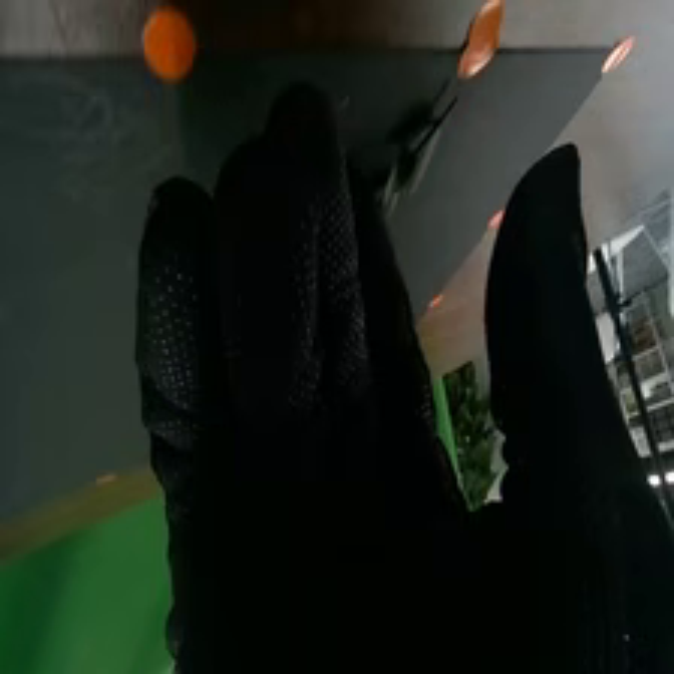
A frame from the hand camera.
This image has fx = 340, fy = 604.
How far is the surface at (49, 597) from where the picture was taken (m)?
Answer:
1.05
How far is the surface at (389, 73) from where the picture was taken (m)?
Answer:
0.13
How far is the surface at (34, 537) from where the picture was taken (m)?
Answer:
0.36
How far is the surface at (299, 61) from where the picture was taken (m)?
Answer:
0.11
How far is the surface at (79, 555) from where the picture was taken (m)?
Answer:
1.09
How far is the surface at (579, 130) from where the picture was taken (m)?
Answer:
0.21
